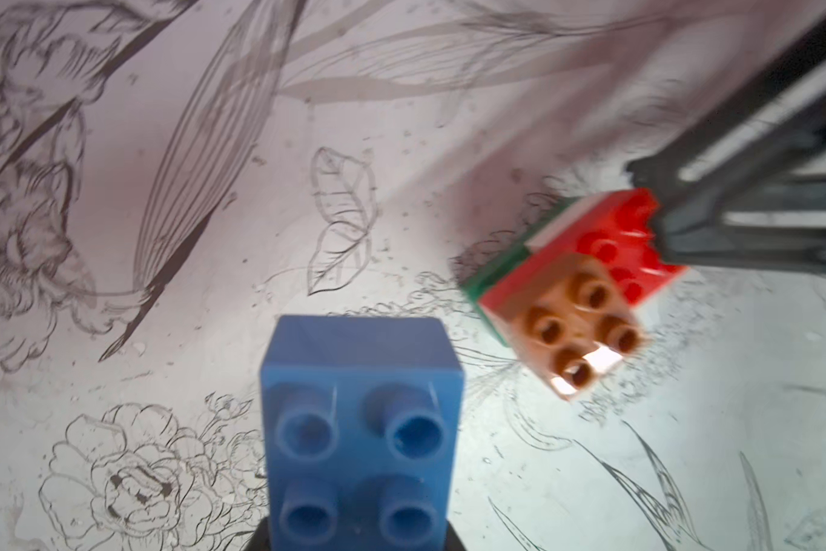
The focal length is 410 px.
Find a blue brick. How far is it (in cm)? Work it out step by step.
Position in the image: (360, 490)
Opposite edges: (268, 492), (448, 493)
Size in pixels = sqrt((448 - 268)^2 + (493 - 492)^2) = 180 px
Physical size: about 3.0 cm
Distance = focal length * physical size / size in pixels = 410 * 3.0 / 180 = 6.8 cm
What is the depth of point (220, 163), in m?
0.196
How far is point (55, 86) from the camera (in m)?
0.194
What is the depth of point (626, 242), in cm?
13.8
